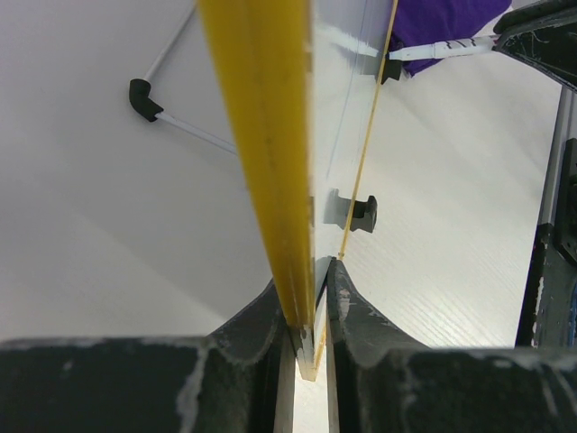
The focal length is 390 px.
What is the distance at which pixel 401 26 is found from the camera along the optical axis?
1.137 ft

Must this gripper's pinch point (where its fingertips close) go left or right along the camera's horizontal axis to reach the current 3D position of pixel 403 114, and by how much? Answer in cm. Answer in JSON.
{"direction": "right", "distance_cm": 9.5}

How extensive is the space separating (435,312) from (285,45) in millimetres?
292

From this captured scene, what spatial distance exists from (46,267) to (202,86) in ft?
0.45

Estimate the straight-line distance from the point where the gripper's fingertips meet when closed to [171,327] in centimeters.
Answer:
9.5

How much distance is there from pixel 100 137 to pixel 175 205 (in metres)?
0.05

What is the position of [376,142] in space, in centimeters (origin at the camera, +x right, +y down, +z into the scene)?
(7.2, -6.1, 31.5)

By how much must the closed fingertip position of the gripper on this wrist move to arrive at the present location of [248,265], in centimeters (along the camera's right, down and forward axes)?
(-3.2, 1.0, 8.4)

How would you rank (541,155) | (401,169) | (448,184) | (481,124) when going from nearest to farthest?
(401,169)
(448,184)
(481,124)
(541,155)

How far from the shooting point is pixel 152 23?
0.25m

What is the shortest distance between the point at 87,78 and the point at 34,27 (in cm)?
3.4

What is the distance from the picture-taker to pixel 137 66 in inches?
9.20

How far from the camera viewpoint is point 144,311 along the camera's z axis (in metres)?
0.20

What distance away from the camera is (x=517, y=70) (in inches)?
18.89

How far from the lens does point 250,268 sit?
0.765 feet

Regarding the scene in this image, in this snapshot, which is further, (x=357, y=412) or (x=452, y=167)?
(x=452, y=167)

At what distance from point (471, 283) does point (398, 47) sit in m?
0.22

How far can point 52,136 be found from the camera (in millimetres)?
201

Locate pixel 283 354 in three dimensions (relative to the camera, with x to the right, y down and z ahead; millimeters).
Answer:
(-1, 23, 64)

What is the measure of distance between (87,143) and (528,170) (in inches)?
17.22

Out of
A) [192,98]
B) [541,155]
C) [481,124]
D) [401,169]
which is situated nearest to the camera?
[192,98]

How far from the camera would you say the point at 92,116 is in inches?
8.39

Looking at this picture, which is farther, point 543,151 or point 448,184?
point 543,151

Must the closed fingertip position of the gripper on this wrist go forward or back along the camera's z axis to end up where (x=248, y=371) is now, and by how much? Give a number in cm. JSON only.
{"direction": "back", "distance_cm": 10.5}

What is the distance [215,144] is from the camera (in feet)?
0.80

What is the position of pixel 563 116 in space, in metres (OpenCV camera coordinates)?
(0.370, -0.134, 0.495)

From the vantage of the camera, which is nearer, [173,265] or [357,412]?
[357,412]
